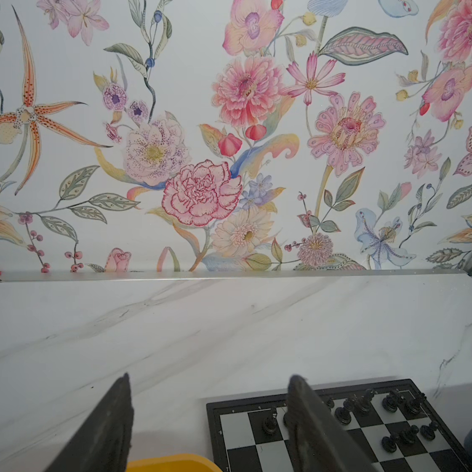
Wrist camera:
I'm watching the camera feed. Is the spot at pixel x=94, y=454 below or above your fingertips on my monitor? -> In the photo, the spot at pixel x=94, y=454 is below the fingertips.
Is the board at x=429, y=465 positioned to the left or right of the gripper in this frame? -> Right, no doubt.
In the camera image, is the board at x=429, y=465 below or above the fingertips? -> The board at x=429, y=465 appears below the fingertips in the camera image.
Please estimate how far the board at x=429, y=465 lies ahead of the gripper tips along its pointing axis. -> 12.0 cm.
